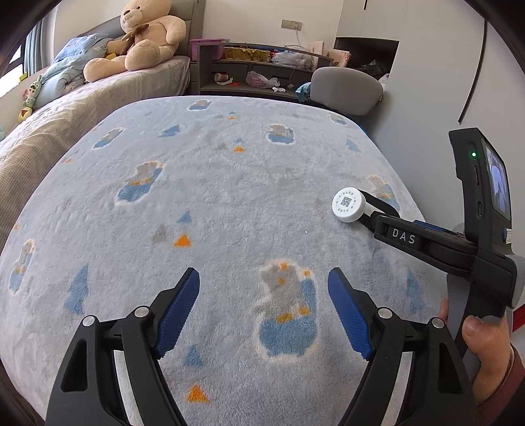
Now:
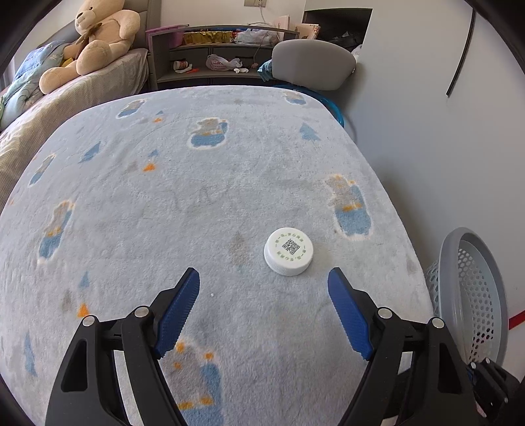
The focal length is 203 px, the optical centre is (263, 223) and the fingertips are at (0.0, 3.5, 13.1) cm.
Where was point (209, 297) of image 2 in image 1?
[304, 233]
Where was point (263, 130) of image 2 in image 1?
[321, 140]
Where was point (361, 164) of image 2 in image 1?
[390, 171]
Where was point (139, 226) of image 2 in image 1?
[241, 185]
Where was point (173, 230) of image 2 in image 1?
[270, 191]
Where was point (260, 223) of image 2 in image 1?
[330, 195]
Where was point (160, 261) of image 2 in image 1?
[263, 208]
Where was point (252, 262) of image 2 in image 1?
[330, 216]
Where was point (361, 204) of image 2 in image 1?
[393, 196]
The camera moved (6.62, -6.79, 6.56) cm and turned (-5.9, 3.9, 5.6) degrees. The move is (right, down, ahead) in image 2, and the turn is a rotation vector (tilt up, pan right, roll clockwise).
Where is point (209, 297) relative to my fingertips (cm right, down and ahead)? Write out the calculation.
Match in image 1: (304, 233)
Lens distortion: small
Corrected for the turn = (304, 233) rotated by (5.9, -3.9, -5.6) degrees = (290, 209)
Disparity in y = 209 − 297 = -88 px
Pixels from centre = 209 − 223 = -14 px
Depth = (focal length × move down − pixels from centre × move ahead) / disparity = (203 × (-6.79) − (-14) × 6.56) / (-88) = (-1378.37 − (-91.84)) / (-88) = -1286.53 / (-88) = 14.6 cm
Right of the camera ≈ -4.2 cm
Down from the camera ≈ 5.7 cm
From the fingertips = (right, down, depth) − fingertips = (-4.2, 5.7, 14.6) − (0.0, 3.5, 13.1) = (-4.2, 2.2, 1.5) cm
Between the fingers? no
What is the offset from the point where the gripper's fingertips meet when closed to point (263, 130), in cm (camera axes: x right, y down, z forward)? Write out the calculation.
Match in image 1: (321, 140)
Lens distortion: too large to triangulate
Depth by eye ≈ 27.0 cm
Right of the camera ≈ 0.0 cm
Down from the camera ≈ -13.4 cm
From the fingertips = (right, down, depth) − fingertips = (0.0, -13.4, 27.0) − (0.0, 3.5, 13.1) = (0.0, -16.9, 13.9) cm
Between the fingers? no
